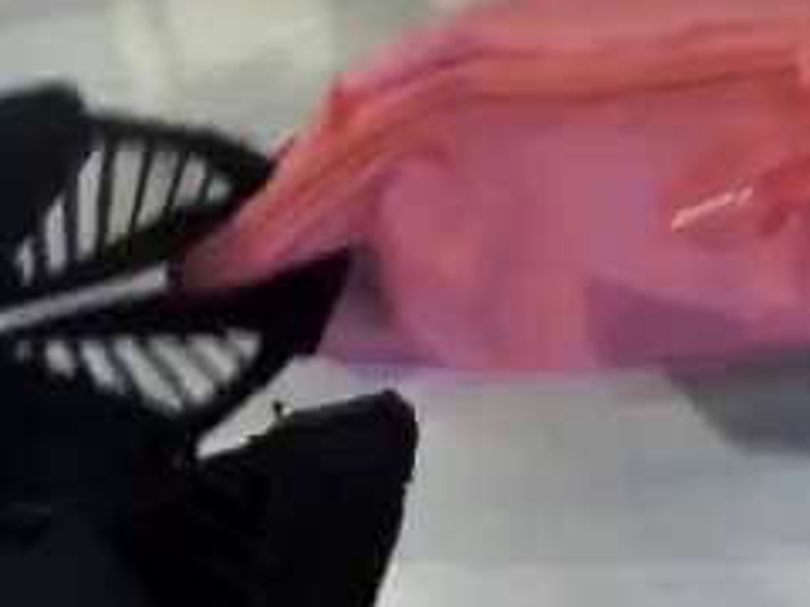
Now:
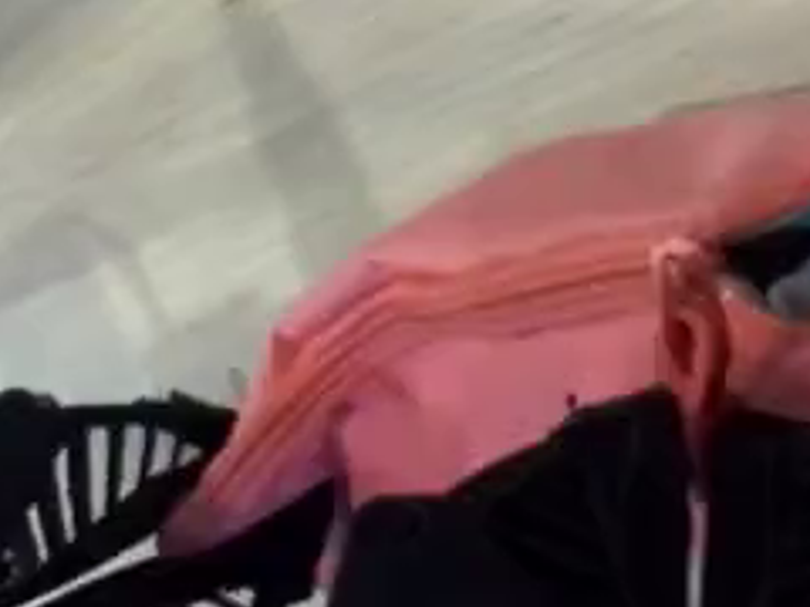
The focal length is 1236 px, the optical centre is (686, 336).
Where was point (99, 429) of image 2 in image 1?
[132, 147]
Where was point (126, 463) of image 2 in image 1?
[152, 187]
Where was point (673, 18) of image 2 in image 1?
out of view
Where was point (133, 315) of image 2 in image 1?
[148, 59]
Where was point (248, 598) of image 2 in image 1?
[252, 348]
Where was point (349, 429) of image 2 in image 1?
[392, 199]
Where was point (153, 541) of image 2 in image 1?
[165, 270]
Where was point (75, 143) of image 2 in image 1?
out of view
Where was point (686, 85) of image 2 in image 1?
out of view
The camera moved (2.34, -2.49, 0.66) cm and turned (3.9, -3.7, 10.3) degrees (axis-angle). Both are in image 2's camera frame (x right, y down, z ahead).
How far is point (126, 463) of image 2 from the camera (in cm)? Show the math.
In image 1: (152, 187)
Lens distortion: small
With the camera's turn undone = (152, 187) rotated by (-3.9, 3.7, -10.3) degrees = (236, 362)
Disparity in x = 236 - 126 = 110 px
Pixels from centre = 236 - 686 = -450 px
Depth = (focal length × move right - pixels from centre × move ahead) / disparity = (1236 × 2.34 - (-450) × 0.66) / 110 = (2892.24 - (-297)) / 110 = 3189.24 / 110 = 29.0 cm
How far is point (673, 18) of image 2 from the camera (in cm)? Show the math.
In image 1: out of view, so can't triangulate
Depth by eye ≈ 30.4 cm
